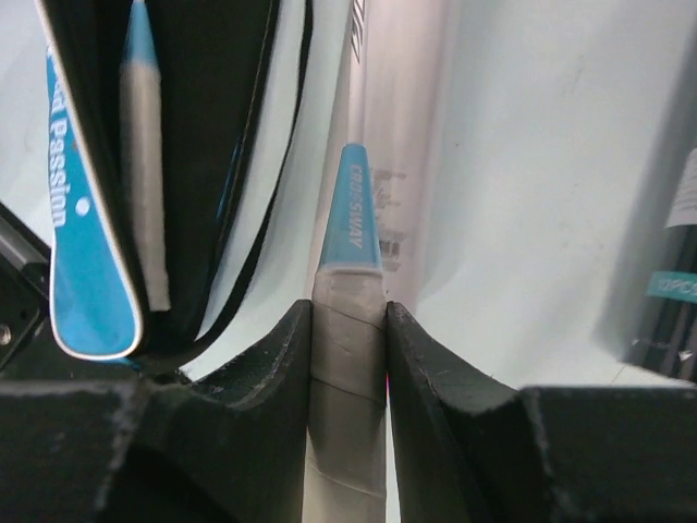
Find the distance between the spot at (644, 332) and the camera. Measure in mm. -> 220 mm.
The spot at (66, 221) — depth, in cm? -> 24.6 cm.
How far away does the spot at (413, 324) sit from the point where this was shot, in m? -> 0.121 m.
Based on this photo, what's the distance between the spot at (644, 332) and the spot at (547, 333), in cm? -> 5.0 cm.
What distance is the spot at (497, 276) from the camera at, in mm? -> 264 mm.
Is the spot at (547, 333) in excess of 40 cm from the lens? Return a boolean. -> False
